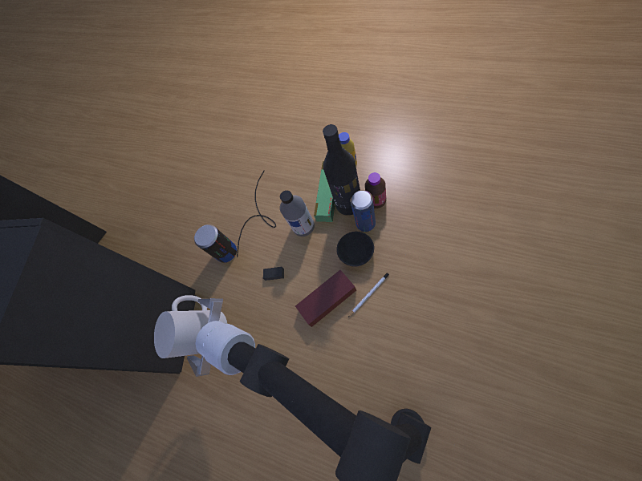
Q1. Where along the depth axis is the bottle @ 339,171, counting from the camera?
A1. I'd estimate 0.746 m.

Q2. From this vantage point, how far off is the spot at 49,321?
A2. Roughly 0.526 m.

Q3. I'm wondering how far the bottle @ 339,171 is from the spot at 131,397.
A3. Best guess: 0.773 m.

